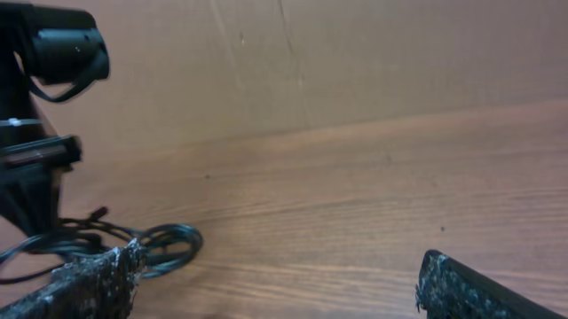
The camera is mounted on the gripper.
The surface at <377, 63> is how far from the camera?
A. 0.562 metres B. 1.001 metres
A
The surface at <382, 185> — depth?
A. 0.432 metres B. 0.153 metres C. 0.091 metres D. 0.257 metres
A
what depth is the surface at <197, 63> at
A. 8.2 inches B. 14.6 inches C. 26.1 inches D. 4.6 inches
C
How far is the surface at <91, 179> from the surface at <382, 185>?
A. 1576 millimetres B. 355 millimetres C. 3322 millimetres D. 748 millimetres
D
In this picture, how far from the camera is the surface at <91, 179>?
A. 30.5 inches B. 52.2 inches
A
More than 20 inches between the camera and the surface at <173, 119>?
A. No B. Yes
B
